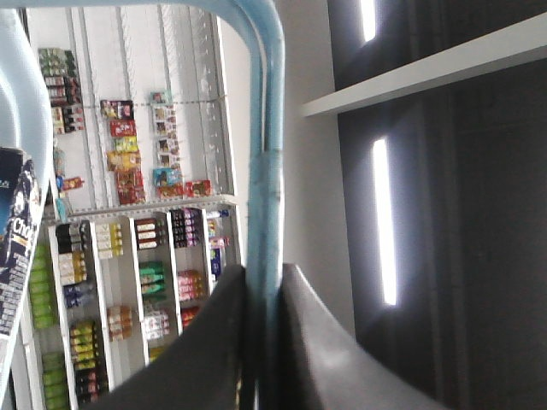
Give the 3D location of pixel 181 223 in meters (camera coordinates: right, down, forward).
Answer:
(-0.713, 0.324, 3.692)

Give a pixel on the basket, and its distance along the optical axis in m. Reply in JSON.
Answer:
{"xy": [266, 128], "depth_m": 0.112}

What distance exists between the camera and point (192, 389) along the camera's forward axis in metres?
0.06

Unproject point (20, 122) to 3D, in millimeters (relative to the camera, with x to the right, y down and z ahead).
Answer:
(-139, -37, 244)

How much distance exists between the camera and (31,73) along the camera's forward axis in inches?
12.69

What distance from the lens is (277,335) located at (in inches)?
4.11

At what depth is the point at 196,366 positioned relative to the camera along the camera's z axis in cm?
6.9

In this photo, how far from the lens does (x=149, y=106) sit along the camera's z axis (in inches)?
151.32

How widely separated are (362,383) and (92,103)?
403.0cm

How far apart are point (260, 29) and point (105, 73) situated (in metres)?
4.02

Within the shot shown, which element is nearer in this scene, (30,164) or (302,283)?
(302,283)

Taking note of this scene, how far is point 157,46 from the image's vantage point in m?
3.86

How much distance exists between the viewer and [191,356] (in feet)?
0.24

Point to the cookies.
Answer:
[17,240]

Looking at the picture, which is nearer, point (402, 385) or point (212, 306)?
point (402, 385)

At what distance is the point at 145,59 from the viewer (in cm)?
383.4

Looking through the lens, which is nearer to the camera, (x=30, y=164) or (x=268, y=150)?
(x=268, y=150)

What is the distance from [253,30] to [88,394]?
4154 millimetres
